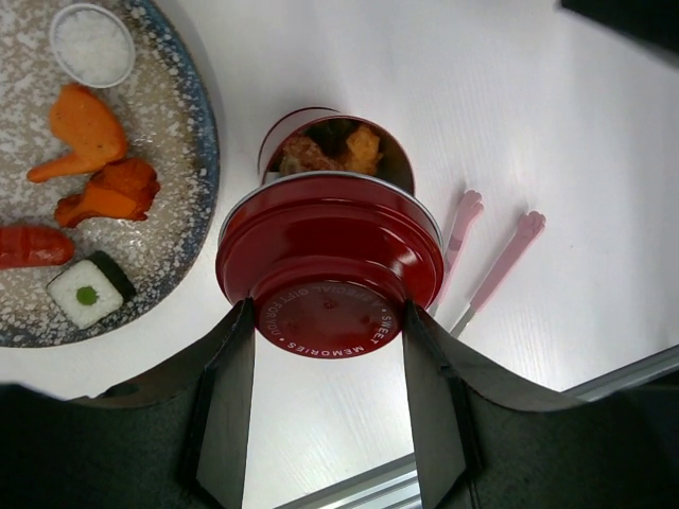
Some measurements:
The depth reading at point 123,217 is 10.4 in.
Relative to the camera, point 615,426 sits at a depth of 1.6 in.
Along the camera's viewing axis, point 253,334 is 5.1 in out.
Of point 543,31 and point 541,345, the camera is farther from point 541,345.
